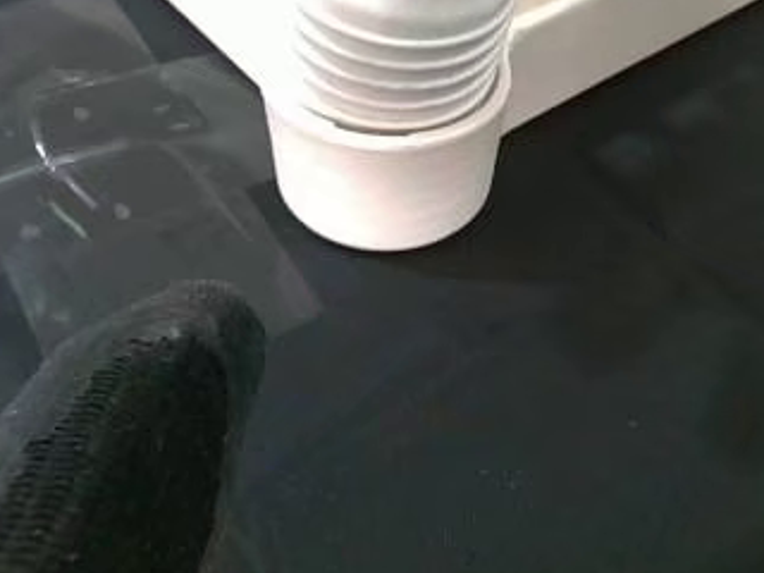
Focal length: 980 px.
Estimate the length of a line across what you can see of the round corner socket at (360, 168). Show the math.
Physical span ≈ 6.4 cm
Opposite edges: (276, 181), (498, 148)
Apparent span = √((498 − 276)² + (181 − 148)²) = 224 px
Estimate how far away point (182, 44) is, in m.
0.34
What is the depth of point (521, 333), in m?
0.26
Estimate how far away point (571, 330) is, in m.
0.26
